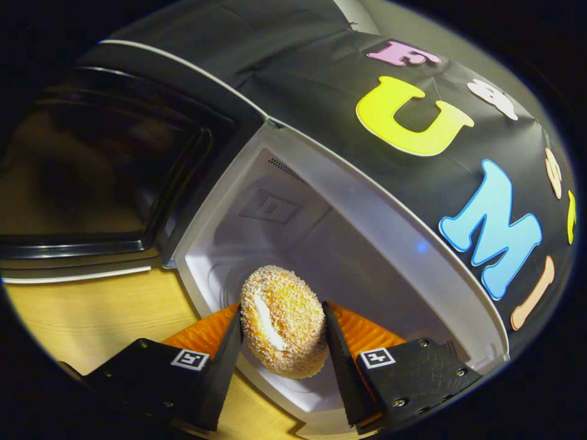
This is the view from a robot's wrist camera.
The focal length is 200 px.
The doughnut at pixel (282, 321) is how far from the camera? Measure in inches. Number only. 4.1
Pixel (331, 332) is how far from the camera? Measure in inches. Number only. 3.9
Pixel (259, 349) is how far from the camera? Measure in inches. Number only. 3.6
Pixel (236, 82) is how far from the camera? Measure in inches. Number only. 23.4
Pixel (166, 220) is how far from the camera? Measure in inches. Number only. 6.5
Pixel (206, 227) is how far from the camera? Measure in inches. Number only. 7.7
Using depth, how far is the doughnut at pixel (282, 321) from pixel (236, 82)? Measure in inches. Number only. 35.4
Using depth, how far is pixel (166, 220) from pixel (339, 355)? Measure in inches. Number only. 7.5
